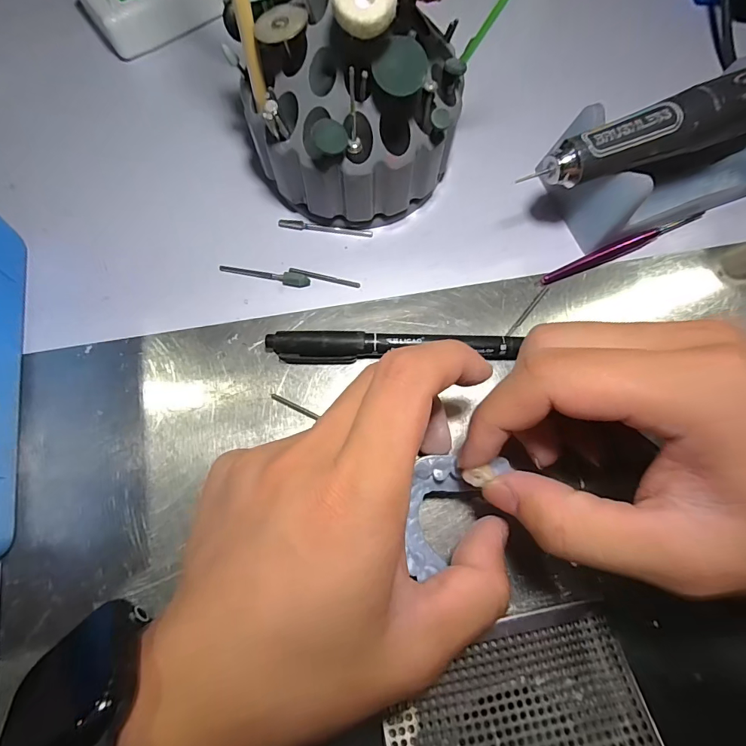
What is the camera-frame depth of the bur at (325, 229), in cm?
22.3
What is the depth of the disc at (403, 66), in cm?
16.0
